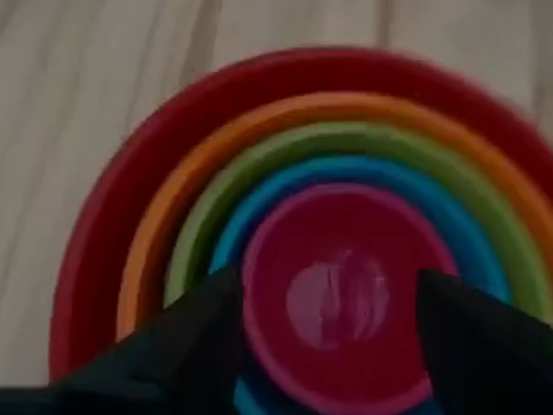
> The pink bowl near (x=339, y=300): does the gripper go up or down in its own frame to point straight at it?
down
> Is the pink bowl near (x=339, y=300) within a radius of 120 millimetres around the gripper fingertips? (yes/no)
no
